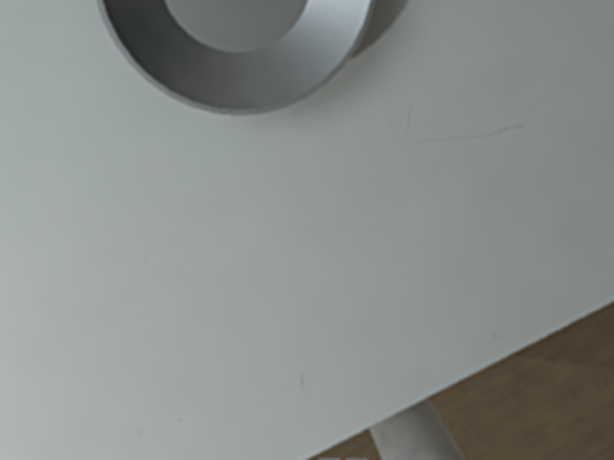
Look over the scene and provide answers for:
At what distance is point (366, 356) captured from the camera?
0.474 m

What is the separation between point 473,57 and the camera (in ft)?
1.421

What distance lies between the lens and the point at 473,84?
43.7 centimetres

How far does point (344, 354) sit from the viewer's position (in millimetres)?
472
